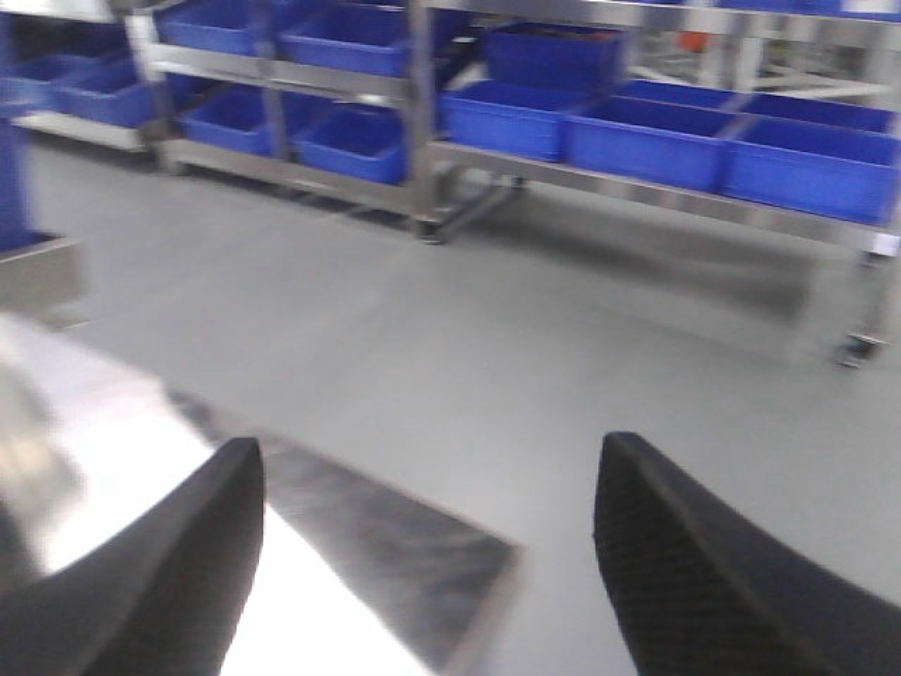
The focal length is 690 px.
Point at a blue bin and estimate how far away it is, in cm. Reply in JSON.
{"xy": [655, 141], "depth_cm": 195.7}
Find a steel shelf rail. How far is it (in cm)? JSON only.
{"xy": [859, 235], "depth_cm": 175.6}
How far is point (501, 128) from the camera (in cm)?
219.7
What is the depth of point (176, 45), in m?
2.771
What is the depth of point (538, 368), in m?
1.870
